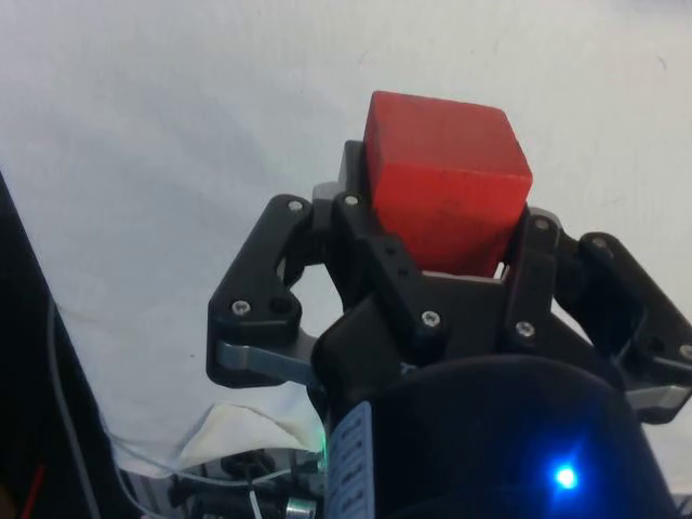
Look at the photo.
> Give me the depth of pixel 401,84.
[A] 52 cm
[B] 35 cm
[A] 52 cm
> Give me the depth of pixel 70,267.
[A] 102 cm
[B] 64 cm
[B] 64 cm
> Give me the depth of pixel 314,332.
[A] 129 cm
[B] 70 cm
[B] 70 cm
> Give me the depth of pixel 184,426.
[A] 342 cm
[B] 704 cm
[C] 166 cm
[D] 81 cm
[D] 81 cm
